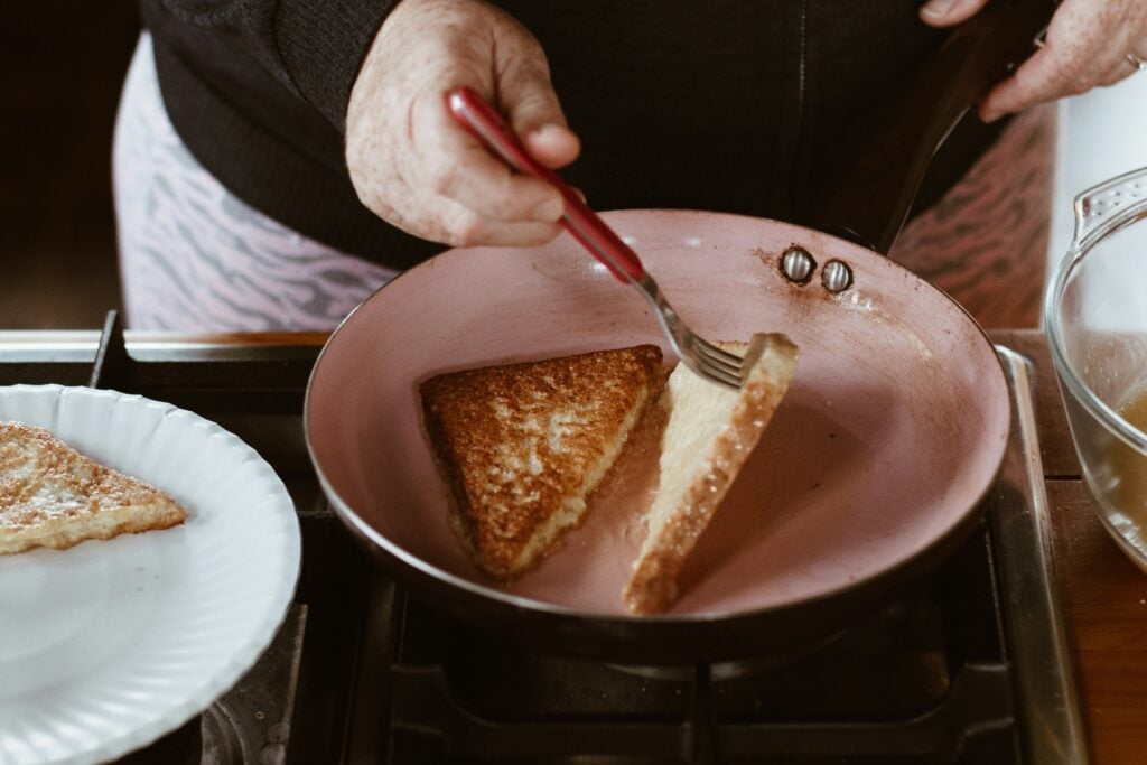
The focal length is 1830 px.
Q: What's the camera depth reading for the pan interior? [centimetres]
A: Close to 74.5 cm.
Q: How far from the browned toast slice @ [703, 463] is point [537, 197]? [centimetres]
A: It comes to 11.5 cm.
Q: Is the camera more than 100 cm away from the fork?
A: no
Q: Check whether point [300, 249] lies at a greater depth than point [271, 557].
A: yes
